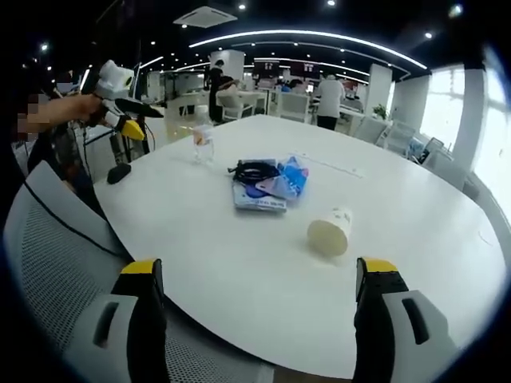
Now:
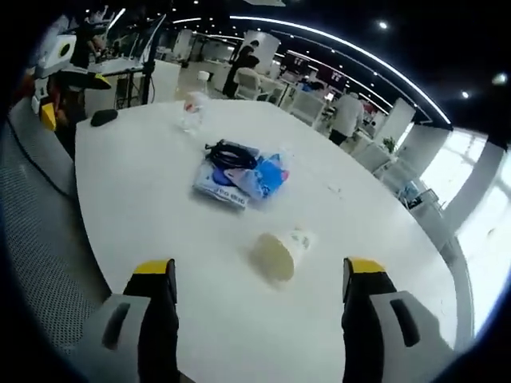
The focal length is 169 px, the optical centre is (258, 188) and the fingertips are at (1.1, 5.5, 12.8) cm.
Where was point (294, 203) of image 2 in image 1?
[322, 193]
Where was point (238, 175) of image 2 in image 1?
[270, 184]
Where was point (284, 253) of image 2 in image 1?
[336, 230]
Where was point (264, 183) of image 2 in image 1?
[293, 184]
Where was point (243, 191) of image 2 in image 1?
[277, 196]
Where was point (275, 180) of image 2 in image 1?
[300, 179]
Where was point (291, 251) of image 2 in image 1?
[341, 227]
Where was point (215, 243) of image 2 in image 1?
[274, 245]
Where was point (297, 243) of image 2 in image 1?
[342, 219]
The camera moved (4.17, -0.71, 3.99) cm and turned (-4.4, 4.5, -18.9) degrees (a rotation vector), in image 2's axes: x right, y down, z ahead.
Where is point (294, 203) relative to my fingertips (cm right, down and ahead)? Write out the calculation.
Same point in image 1: (322, 193)
Lens distortion: too large to triangulate
Estimated depth ~ 38.6 cm
Right of the camera ~ 8.4 cm
Down from the camera ~ 3.6 cm
From the fingertips = (right, down, depth) - fingertips = (8.4, 3.6, 38.6) - (1.1, 5.5, 12.8) = (7.3, -1.9, 25.8) cm
Between the fingers? no
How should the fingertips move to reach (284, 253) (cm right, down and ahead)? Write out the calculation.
Same point in image 1: (336, 230)
Lens distortion: too large to triangulate
Estimated depth ~ 20.9 cm
Right of the camera ~ 3.5 cm
Down from the camera ~ 8.5 cm
From the fingertips = (right, down, depth) - fingertips = (3.5, 8.5, 20.9) - (1.1, 5.5, 12.8) = (2.4, 3.0, 8.1) cm
Between the fingers? no
